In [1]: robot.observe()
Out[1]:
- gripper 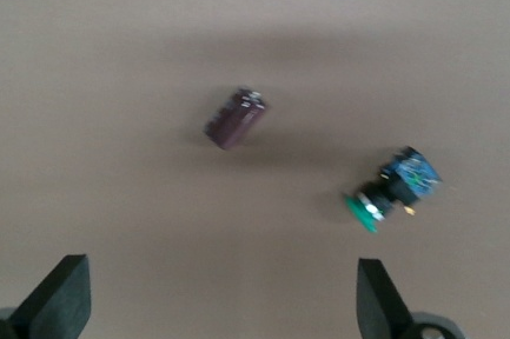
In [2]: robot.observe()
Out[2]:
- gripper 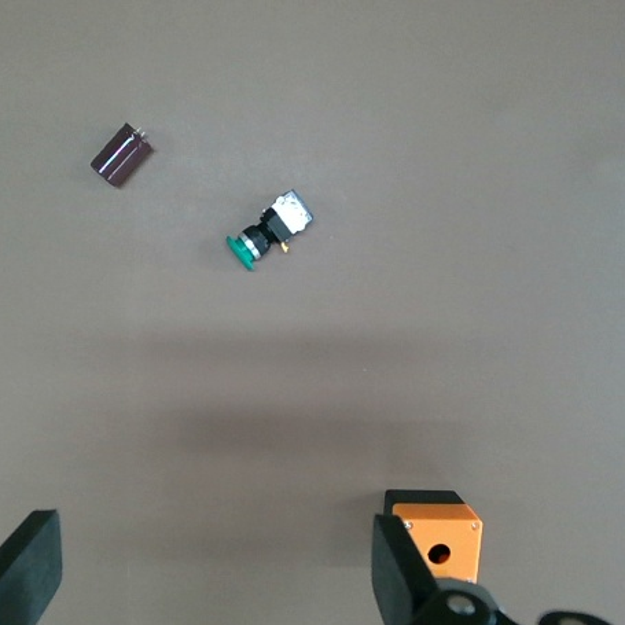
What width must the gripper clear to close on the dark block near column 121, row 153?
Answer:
1.3 inches.
